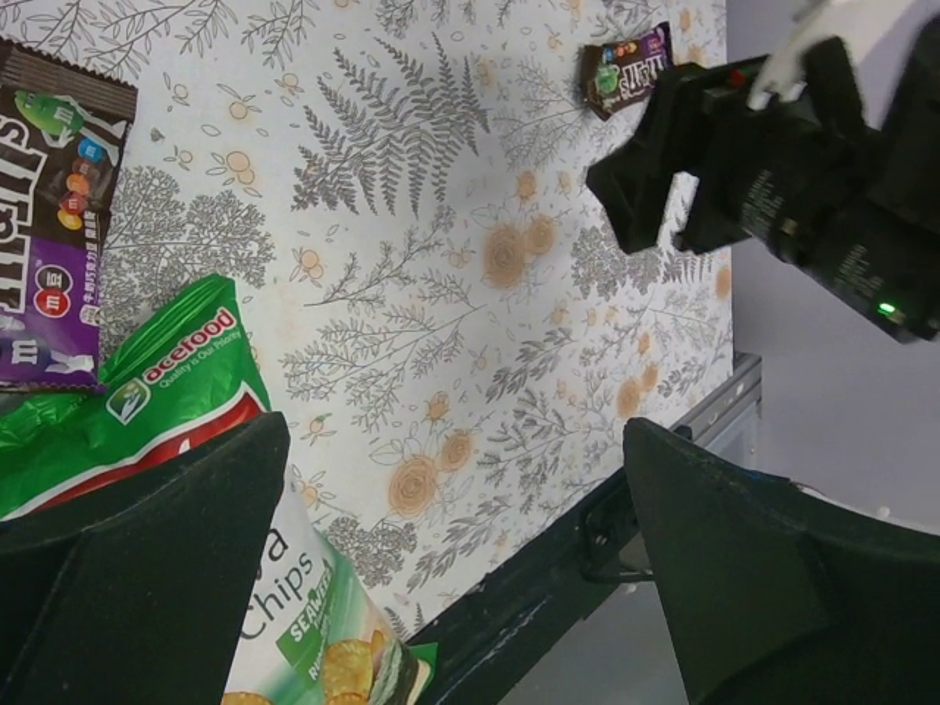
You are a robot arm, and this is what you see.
1. With columns numbered from the right edge, is the column shift that would bring the stray packet at (66, 116) to the centre positive or negative?
negative
2. Pushing the stray packet at (66, 116) from its left side in the image, would it travel toward the middle or the edge of the photo?
the middle
